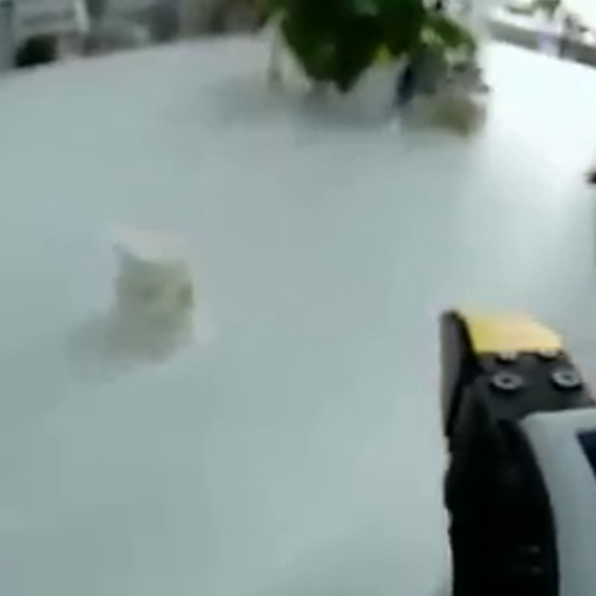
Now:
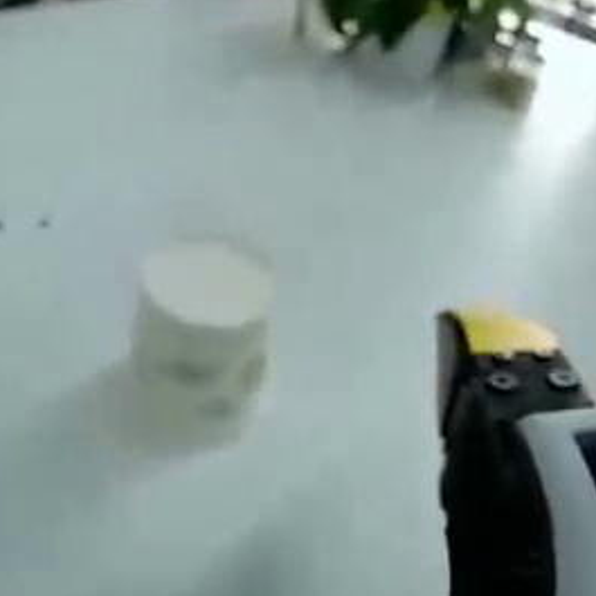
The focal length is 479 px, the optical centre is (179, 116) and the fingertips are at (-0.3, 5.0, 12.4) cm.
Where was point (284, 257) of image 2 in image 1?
[250, 280]
